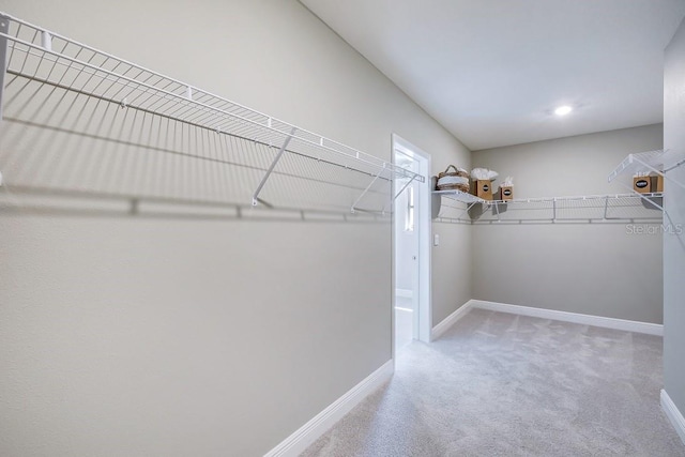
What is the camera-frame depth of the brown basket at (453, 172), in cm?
319.5
